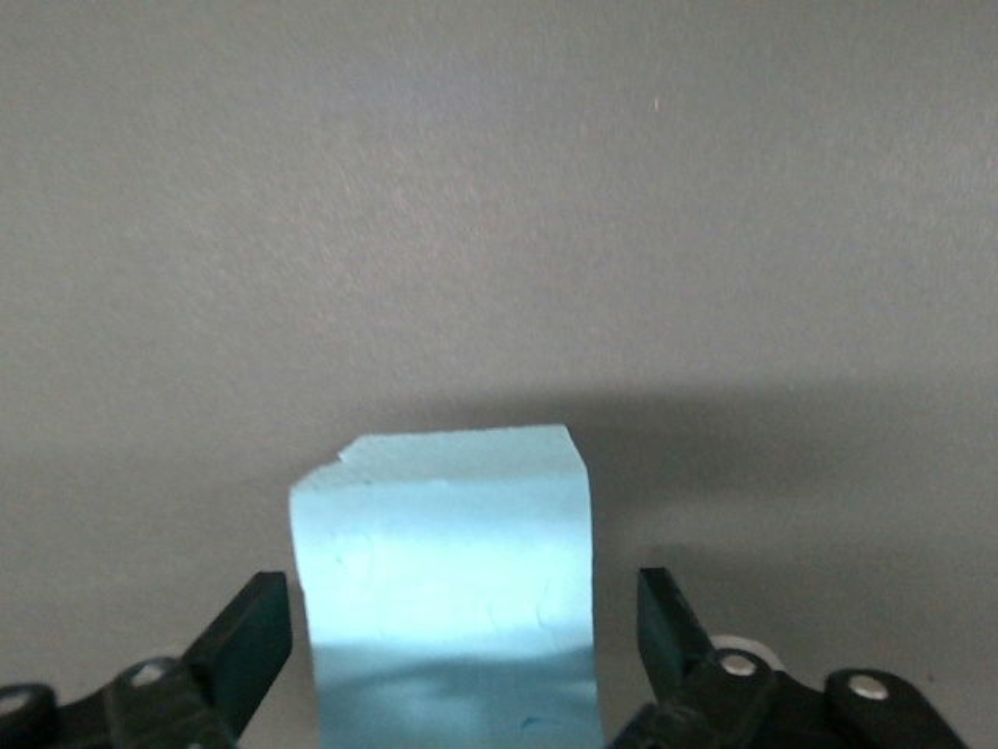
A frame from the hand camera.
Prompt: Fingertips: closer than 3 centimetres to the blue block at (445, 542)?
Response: no

